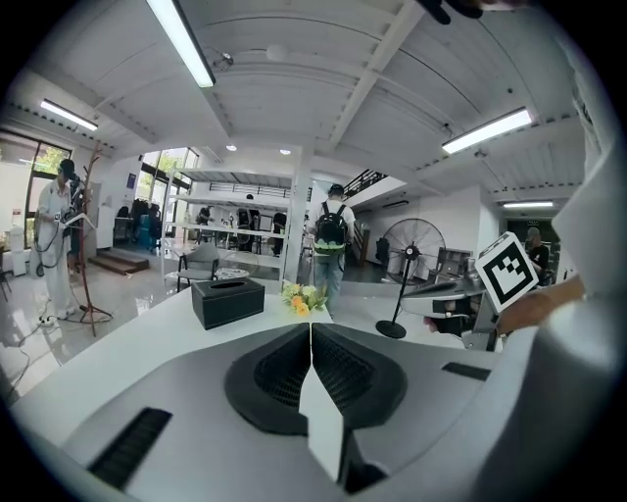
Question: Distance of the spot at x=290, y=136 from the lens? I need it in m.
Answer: 2.27 m

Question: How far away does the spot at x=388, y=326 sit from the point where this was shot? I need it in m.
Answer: 1.80 m

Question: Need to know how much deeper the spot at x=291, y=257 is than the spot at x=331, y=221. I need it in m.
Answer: 1.18 m

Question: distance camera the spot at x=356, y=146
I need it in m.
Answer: 2.43 m

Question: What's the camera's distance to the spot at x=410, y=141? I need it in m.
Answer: 1.87 m

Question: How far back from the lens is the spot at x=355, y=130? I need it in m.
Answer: 1.99 m

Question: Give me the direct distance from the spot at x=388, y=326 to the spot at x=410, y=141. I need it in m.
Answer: 2.96 m

